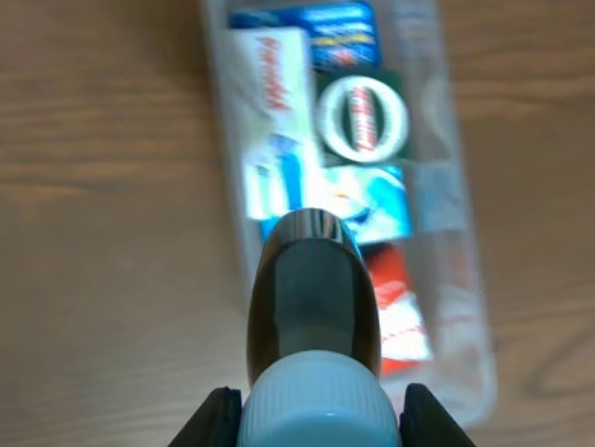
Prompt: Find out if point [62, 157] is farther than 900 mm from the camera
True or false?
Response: false

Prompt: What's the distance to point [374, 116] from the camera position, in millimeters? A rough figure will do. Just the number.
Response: 325

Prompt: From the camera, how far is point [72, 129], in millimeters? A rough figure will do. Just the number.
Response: 357

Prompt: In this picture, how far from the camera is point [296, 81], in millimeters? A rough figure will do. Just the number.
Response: 319

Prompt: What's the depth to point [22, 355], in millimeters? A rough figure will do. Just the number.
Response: 344

